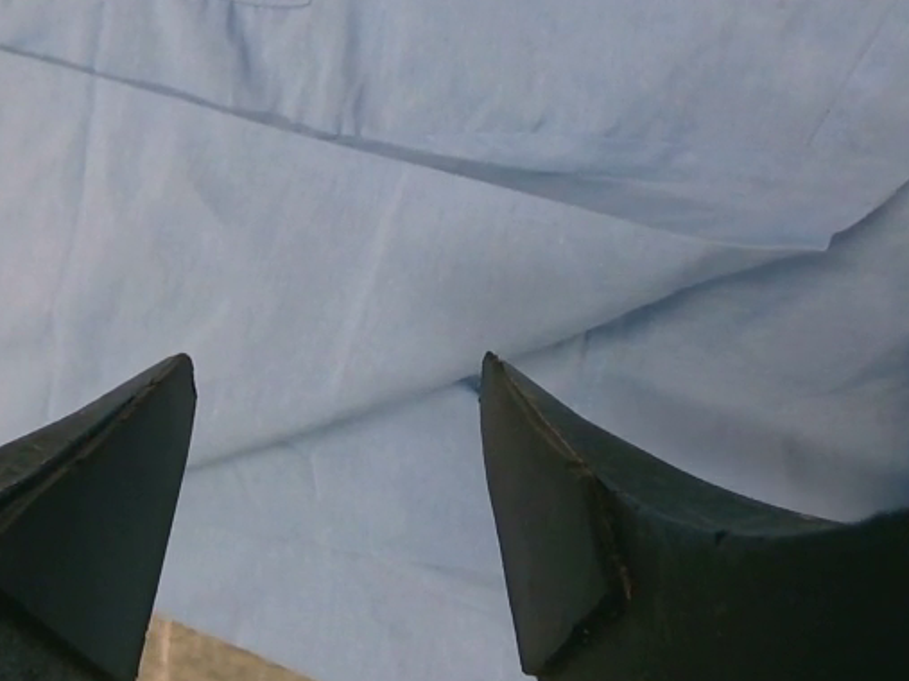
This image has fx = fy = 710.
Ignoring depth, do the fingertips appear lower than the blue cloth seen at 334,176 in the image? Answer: Yes.
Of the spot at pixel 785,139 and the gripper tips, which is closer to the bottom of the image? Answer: The gripper tips are closer to the bottom edge than the spot at pixel 785,139.
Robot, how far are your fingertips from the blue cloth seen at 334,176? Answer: Close to 10.8 cm.
